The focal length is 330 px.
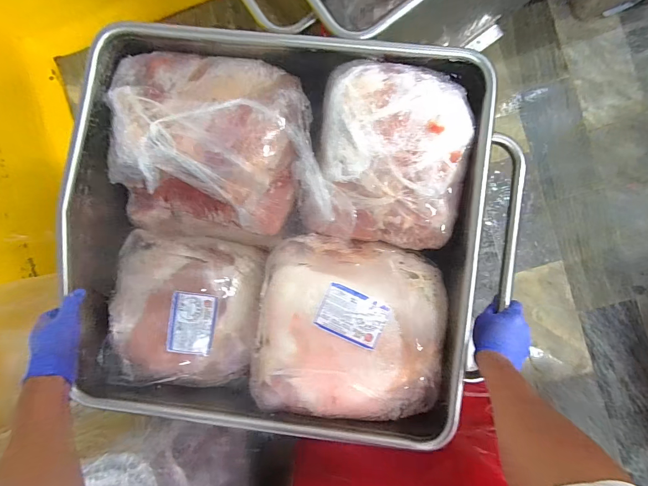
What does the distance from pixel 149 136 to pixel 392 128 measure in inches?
15.39

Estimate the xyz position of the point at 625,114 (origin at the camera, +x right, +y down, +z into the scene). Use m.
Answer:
(1.021, -0.434, 1.124)

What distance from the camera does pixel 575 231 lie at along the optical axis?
1149 mm

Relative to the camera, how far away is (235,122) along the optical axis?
54.8 cm

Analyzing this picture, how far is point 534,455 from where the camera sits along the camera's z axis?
13.91 inches

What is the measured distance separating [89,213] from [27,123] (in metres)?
0.895

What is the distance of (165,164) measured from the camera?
0.558 metres

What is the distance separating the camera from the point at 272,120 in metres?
0.544

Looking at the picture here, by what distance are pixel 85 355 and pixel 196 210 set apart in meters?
0.321

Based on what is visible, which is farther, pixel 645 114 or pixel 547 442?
pixel 645 114

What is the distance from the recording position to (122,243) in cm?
63.1

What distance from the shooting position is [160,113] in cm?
54.2

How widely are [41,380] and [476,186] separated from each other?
666 millimetres

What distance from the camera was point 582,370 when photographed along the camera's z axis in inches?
44.95

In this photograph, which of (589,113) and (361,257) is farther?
(589,113)

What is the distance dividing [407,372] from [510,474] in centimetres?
21.2

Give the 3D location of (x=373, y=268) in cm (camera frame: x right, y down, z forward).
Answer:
(8.6, 4.5, 57.6)

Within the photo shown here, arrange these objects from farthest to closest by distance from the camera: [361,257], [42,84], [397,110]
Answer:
[42,84], [361,257], [397,110]

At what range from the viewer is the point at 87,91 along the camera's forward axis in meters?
0.545

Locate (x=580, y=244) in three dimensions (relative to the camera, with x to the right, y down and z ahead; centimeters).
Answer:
(89.0, 0.5, 115.0)

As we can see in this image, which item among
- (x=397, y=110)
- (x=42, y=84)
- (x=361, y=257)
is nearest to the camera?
(x=397, y=110)

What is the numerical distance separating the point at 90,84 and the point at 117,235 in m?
0.260
